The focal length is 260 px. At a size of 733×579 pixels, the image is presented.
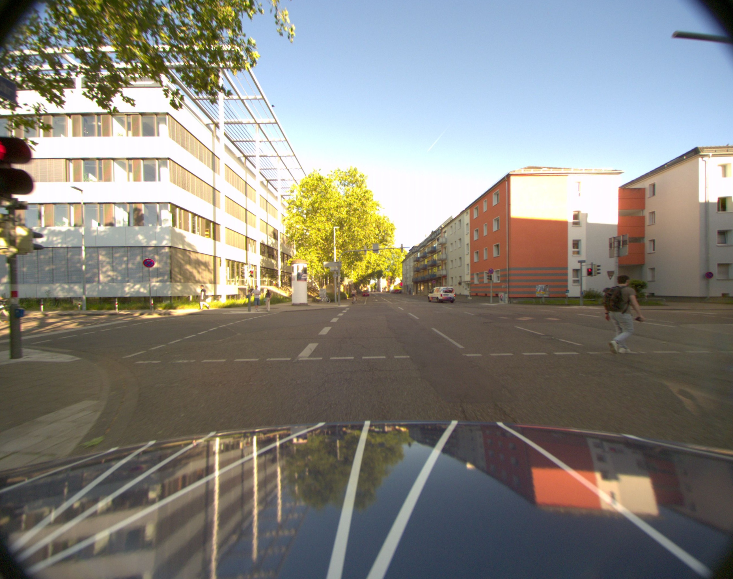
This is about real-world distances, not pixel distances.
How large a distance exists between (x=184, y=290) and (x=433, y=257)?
146ft

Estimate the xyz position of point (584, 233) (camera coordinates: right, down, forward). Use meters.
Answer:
(20.40, -5.58, 24.21)

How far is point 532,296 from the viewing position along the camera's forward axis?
2431cm

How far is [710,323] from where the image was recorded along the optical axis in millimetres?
11613

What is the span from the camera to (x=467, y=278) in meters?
35.4

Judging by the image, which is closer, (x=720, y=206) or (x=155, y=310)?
(x=155, y=310)

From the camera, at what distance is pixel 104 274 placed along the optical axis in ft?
71.8

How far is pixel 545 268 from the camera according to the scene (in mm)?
24321

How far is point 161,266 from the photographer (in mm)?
21853

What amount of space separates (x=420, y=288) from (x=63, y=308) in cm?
6383

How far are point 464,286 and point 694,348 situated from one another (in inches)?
1186

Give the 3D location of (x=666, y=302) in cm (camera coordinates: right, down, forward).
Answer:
(2747, 94, 2368)

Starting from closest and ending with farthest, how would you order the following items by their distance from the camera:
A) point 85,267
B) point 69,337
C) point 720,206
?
point 69,337 → point 85,267 → point 720,206

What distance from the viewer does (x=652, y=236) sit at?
25.3 metres

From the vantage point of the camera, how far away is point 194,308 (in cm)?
1913

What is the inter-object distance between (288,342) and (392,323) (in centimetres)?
510

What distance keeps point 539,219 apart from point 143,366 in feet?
96.3

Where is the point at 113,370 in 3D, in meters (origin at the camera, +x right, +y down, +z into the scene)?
(-5.46, 1.67, 5.52)

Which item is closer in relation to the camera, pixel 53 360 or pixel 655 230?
pixel 53 360

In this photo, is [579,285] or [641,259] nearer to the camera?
[579,285]

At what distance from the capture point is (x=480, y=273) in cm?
3118

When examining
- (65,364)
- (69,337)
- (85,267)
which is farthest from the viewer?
(85,267)

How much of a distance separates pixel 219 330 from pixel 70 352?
377cm
